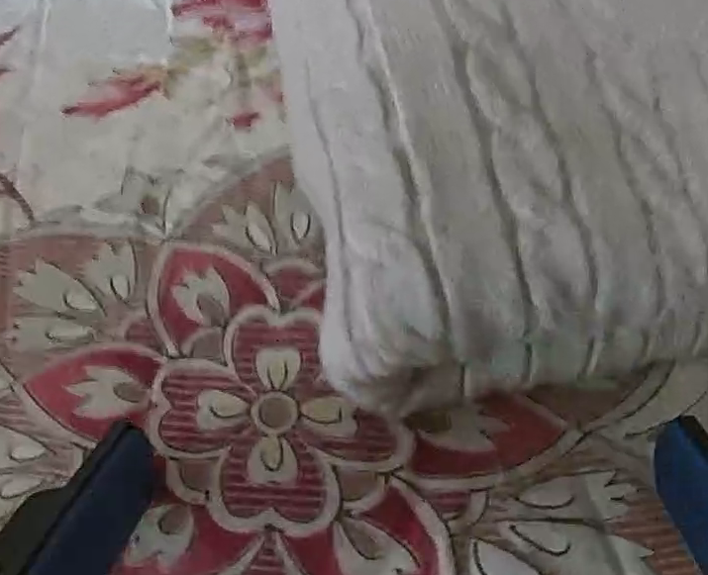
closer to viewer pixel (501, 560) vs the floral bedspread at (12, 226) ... Pixel (501, 560).
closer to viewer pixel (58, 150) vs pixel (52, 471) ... Pixel (52, 471).
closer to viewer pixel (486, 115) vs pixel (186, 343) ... Pixel (486, 115).
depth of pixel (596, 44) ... 114mm.
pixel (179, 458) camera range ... 118mm.
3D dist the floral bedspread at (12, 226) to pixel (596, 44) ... 162mm.
